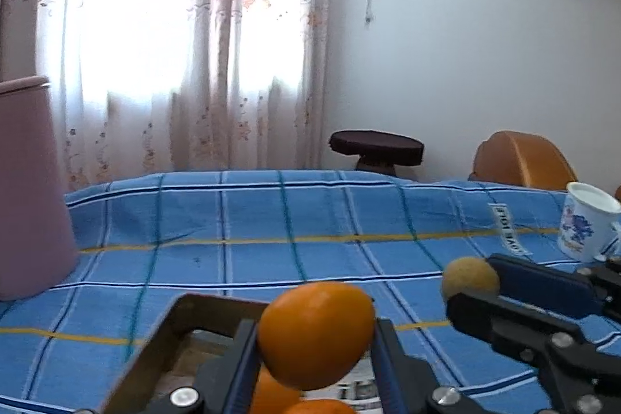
the on-screen vertical direction for getting the smooth round orange fruit seen at [317, 329] to the white mug is up
For the dull yellow-brown round fruit seen at [464, 272] to get to the smooth round orange fruit seen at [317, 329], it must be dragged across the image to the left.
Pushing the white mug to the dull yellow-brown round fruit seen at [464, 272] moves it, in depth from the camera, closer
Horizontal move in the image needed to bring the smooth round orange fruit seen at [317, 329] to the white mug: right.
the smooth round orange fruit seen at [317, 329] is the destination; in depth from the camera, the white mug goes closer
